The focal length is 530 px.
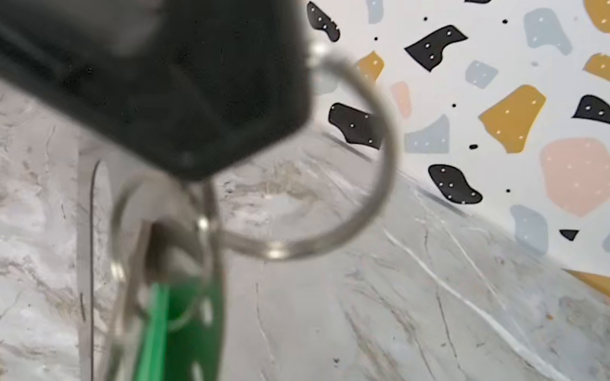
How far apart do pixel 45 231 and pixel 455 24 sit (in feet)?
1.23

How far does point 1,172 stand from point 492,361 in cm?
35.6

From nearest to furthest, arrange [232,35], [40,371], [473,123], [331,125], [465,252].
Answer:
[232,35] < [40,371] < [465,252] < [473,123] < [331,125]

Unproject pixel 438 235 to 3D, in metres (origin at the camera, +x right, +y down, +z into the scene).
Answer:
(0.099, 0.034, 0.490)

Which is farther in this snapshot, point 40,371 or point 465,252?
point 465,252

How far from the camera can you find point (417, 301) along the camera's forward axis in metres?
0.42

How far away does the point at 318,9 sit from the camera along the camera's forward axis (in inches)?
21.32

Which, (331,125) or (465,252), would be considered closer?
(465,252)

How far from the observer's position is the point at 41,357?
264 millimetres

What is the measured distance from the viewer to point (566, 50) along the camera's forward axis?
491 millimetres

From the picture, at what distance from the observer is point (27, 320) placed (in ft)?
0.90

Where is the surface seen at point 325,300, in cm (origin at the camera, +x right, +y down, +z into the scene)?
(0.9, 7.0, 38.6)

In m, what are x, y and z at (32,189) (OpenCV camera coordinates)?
(-0.193, 0.000, 0.345)

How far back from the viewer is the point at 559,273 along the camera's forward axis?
0.53 meters

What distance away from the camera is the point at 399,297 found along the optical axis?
418 mm

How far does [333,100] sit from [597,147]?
0.21 m

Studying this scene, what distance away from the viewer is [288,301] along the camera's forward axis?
37.0cm

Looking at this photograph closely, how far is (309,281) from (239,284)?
53 millimetres

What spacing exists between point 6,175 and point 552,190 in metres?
0.45

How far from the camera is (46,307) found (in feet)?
0.94

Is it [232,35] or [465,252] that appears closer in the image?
[232,35]

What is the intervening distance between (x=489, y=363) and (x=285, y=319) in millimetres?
137

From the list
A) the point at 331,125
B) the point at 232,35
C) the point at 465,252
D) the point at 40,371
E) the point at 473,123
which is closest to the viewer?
the point at 232,35
